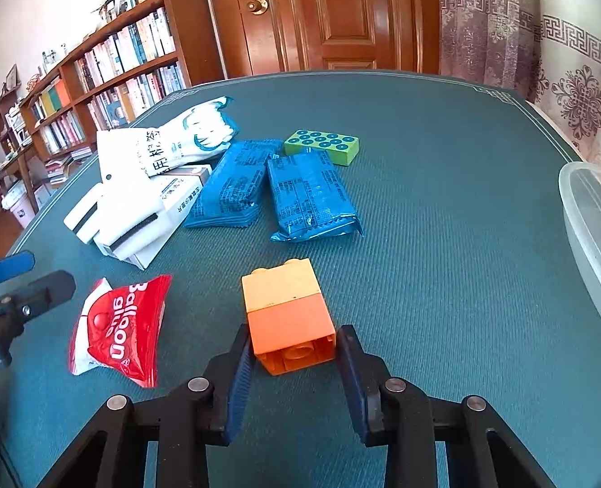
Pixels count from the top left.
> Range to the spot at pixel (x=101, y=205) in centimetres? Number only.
15.9
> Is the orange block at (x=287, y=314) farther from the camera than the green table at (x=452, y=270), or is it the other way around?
green table
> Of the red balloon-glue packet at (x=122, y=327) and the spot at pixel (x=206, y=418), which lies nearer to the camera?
spot at pixel (x=206, y=418)
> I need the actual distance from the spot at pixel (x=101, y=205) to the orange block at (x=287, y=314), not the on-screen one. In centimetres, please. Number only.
15.6
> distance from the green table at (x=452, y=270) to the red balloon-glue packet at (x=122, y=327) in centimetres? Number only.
18.3
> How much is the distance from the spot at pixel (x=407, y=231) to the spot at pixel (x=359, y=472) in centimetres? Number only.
13.9
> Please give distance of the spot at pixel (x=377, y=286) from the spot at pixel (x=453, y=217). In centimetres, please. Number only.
8.1
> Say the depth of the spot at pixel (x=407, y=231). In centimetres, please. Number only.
16.8
